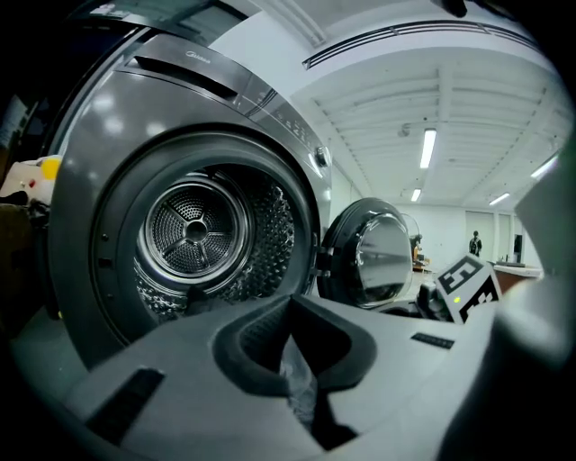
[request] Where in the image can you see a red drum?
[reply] No red drum in view
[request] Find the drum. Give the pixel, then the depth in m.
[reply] (x=193, y=230), 0.54m
